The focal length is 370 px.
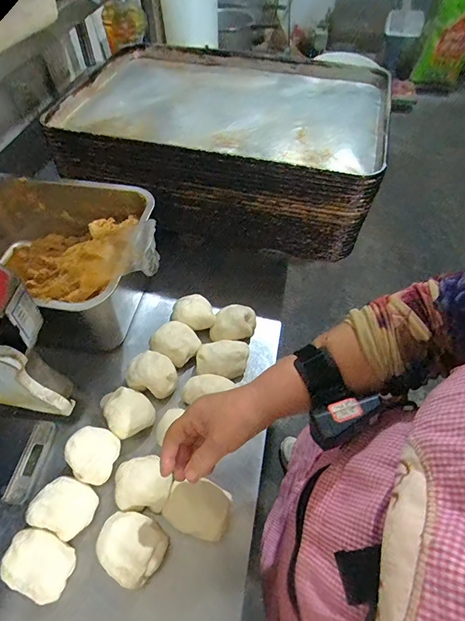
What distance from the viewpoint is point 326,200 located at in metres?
0.60

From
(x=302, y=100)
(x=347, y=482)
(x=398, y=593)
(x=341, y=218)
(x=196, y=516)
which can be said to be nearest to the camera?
(x=398, y=593)

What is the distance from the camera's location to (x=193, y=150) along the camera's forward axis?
1.941ft

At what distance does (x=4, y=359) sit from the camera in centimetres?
39.8

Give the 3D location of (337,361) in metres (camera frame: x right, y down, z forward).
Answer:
(0.103, 0.050, 0.365)

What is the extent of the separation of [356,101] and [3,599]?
0.94 meters

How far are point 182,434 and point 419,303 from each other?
0.27 meters

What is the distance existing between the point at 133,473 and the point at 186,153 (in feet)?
1.58

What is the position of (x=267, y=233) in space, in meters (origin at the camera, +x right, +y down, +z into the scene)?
(0.066, -0.146, 0.697)

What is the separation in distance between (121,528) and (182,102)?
0.76 metres

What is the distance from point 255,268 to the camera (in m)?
0.78

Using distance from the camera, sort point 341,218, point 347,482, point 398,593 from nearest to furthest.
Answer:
point 398,593, point 347,482, point 341,218

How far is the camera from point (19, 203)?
676mm

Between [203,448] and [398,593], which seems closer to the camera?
[398,593]

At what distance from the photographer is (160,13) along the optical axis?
5.760 ft

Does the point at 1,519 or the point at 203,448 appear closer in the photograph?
the point at 203,448

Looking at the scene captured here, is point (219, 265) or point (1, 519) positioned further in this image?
point (219, 265)

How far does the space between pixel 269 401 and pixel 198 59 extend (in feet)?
2.63

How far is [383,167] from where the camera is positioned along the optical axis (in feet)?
1.84

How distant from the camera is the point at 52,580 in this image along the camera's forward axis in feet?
1.34

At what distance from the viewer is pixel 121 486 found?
0.45 m

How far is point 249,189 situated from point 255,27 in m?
2.22

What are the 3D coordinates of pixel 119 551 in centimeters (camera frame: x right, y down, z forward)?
(-12.4, 26.6, 41.0)
